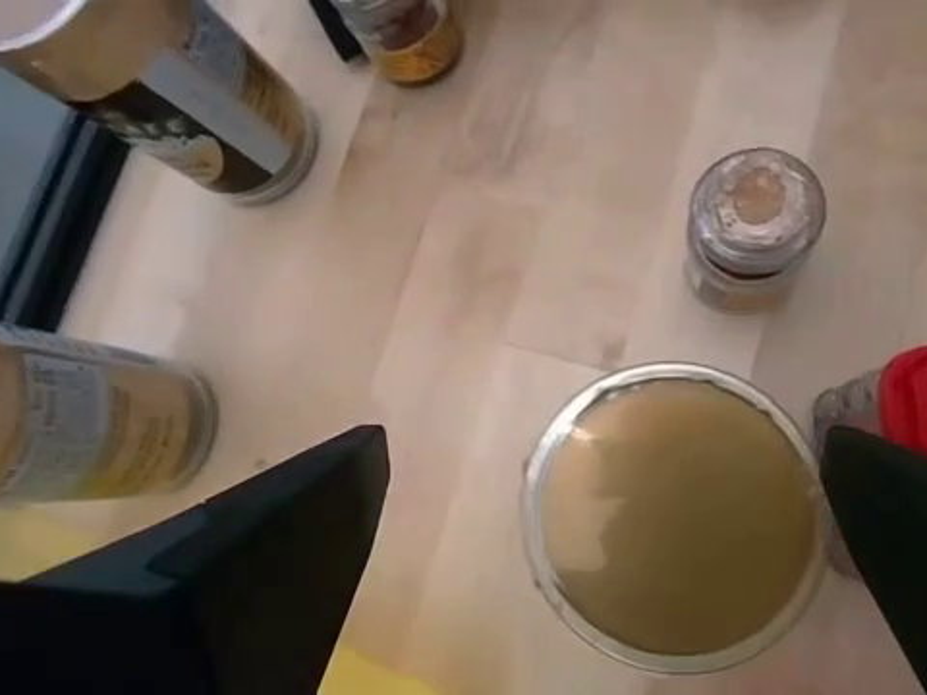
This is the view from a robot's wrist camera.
1. To slide the round lid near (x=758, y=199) horizontally in the image until it touches the tan spice cylinder near (x=66, y=417), which way does the round lid move, right or left?
a) left b) right
a)
2. In the camera's image, would moving the tan spice cylinder near (x=66, y=417) straight to the right head it toward the round lid?
a) yes b) no
a)
